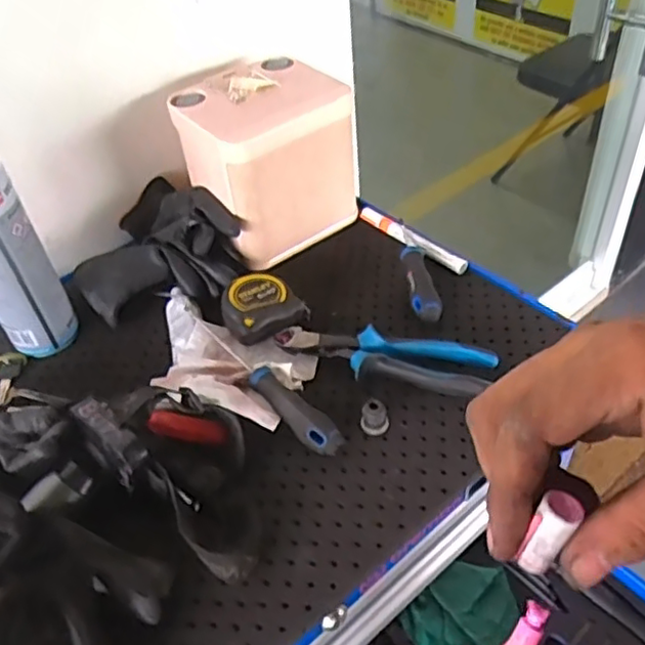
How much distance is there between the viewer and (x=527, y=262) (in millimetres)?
2037

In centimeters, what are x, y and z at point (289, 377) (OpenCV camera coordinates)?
(-2.9, 4.8, 56.7)

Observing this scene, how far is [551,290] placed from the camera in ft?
6.128

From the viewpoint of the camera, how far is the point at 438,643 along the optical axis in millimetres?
629

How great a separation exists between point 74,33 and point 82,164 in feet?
1.435

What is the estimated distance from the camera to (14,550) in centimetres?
43.0

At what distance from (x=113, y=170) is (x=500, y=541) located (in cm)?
61.2

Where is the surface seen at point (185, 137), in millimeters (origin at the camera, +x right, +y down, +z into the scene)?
(-140, -189, 669)

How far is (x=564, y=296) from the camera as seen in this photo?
73.78 inches

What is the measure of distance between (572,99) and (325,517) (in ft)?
6.886

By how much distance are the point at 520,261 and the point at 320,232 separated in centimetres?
146.1

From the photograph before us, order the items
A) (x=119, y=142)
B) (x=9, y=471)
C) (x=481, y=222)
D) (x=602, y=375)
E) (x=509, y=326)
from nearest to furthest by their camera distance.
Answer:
1. (x=602, y=375)
2. (x=9, y=471)
3. (x=509, y=326)
4. (x=119, y=142)
5. (x=481, y=222)

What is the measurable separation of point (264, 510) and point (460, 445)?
6.46 inches

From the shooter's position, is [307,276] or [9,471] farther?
[307,276]

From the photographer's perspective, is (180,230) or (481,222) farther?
(481,222)

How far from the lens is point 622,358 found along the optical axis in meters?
0.222

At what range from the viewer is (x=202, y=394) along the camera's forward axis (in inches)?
21.32

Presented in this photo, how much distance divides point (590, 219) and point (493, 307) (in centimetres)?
133.5

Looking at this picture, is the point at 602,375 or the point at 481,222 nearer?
the point at 602,375

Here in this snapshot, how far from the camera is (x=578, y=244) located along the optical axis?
1.889m

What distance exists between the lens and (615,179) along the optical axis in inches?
66.36

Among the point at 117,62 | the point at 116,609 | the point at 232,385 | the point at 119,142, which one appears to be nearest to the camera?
the point at 116,609

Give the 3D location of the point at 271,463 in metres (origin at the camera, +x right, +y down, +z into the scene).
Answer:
(-0.041, 0.115, 0.535)
